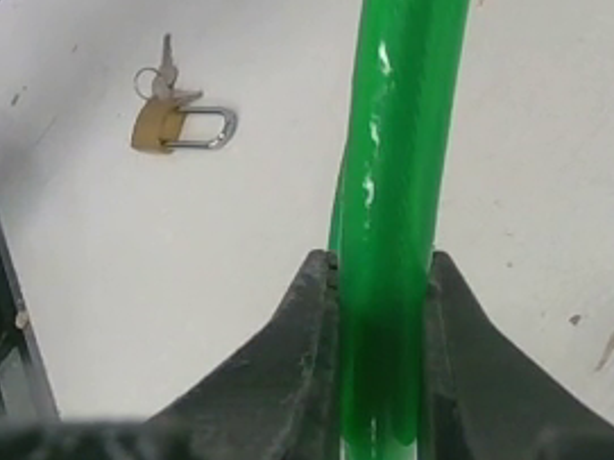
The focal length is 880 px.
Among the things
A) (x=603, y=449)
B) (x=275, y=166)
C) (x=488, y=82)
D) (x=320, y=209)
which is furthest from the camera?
(x=275, y=166)

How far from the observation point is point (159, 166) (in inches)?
19.75

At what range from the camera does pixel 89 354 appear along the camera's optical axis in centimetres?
48.5

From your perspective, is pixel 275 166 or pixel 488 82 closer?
pixel 488 82

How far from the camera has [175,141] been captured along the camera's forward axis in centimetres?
48.7

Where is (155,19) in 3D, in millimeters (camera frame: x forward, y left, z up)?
(564, 96, 135)

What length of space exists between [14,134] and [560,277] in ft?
1.491

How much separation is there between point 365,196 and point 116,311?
0.393m

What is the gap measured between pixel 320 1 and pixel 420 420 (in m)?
0.361

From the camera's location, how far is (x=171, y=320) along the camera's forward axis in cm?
44.8

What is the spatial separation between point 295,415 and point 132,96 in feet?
1.611

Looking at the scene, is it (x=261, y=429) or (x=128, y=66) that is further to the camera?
(x=128, y=66)

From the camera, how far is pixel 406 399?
11.8 cm

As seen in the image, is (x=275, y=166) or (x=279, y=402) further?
(x=275, y=166)

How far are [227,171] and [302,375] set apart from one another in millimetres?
370

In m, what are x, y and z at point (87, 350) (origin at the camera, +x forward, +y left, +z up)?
(0.488, 0.116, -0.063)

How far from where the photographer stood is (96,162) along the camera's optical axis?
55.2 cm

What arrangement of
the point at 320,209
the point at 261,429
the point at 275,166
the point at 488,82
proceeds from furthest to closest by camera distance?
the point at 275,166 > the point at 320,209 > the point at 488,82 > the point at 261,429

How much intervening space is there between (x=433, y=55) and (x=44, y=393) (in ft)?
1.476

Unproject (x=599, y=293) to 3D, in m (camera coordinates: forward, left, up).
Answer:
(0.294, -0.099, -0.021)

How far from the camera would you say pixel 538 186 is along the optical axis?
0.324 m

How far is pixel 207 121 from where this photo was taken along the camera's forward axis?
48.3 centimetres

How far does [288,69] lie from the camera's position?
1.484 feet
